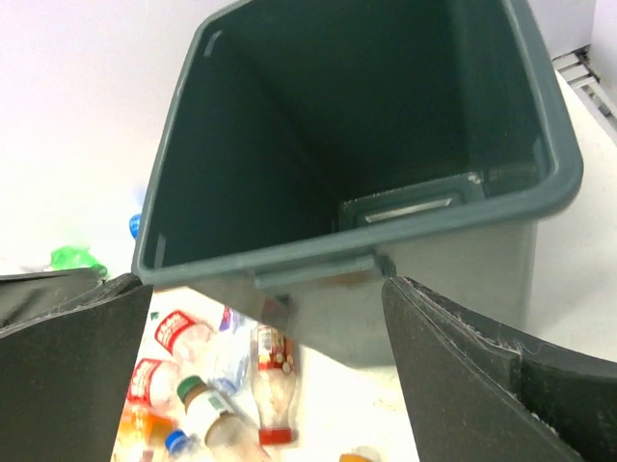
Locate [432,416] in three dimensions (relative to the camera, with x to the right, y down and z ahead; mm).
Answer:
(31, 47, 108)

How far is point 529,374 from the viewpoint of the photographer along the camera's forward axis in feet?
0.23

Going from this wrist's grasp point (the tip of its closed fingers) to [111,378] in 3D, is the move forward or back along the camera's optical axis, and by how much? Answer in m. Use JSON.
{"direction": "back", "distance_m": 0.038}

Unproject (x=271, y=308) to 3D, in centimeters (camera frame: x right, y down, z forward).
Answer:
(-2.9, 5.9, 31.7)

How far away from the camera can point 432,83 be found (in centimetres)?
51.1

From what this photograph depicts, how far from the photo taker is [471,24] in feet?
1.26

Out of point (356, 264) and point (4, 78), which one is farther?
point (4, 78)

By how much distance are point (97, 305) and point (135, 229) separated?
739 mm

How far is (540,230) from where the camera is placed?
0.53 meters

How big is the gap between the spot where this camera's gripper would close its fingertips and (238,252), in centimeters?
24.5

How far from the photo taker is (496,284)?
291 millimetres

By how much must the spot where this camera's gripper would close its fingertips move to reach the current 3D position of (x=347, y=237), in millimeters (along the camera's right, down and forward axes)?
(36, -15, 74)

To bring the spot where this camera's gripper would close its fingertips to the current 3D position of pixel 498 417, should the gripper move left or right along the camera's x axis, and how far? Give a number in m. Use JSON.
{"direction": "right", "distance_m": 0.050}

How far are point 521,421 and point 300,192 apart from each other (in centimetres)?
47.9

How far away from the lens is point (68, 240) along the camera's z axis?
2.854ft

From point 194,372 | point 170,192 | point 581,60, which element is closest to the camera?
point 170,192

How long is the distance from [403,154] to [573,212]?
0.22m

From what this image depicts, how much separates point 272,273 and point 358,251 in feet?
0.18

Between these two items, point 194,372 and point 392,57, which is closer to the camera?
point 392,57

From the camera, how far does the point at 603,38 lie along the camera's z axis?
60.9 cm

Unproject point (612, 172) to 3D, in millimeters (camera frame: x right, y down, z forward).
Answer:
(366, -71, 534)

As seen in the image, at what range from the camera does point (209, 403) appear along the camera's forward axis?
54.0cm

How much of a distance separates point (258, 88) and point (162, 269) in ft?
0.98

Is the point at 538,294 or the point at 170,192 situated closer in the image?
the point at 170,192

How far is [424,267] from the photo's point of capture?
252 millimetres

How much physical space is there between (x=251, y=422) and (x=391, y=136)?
429 millimetres

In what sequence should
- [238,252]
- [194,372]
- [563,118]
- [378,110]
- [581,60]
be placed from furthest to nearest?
[581,60] → [194,372] → [378,110] → [238,252] → [563,118]
